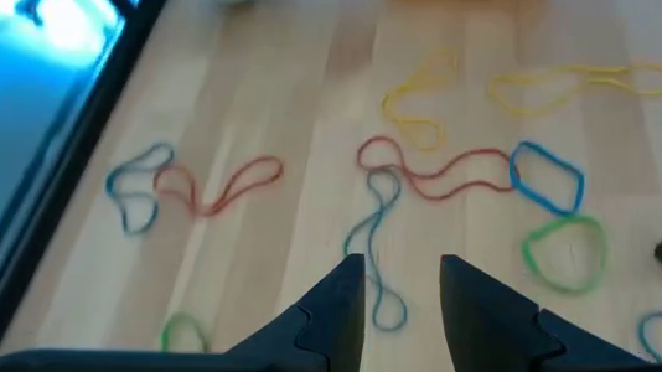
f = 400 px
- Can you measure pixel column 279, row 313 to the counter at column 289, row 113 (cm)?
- 19.4 centimeters
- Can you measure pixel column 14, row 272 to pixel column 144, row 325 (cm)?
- 13.9 centimeters
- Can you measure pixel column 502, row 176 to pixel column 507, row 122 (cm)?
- 5.5 centimeters
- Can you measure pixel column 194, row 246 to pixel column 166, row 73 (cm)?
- 22.8 centimeters
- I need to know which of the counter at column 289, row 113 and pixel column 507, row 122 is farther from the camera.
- It's the counter at column 289, row 113.
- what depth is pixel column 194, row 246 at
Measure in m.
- It's about 0.352 meters away.
